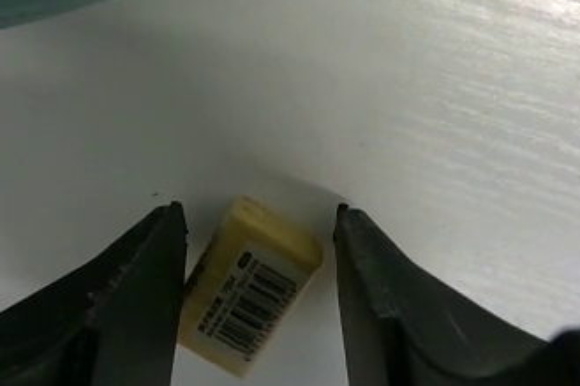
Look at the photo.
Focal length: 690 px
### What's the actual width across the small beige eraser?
~21 millimeters

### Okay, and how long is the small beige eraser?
~34 millimeters

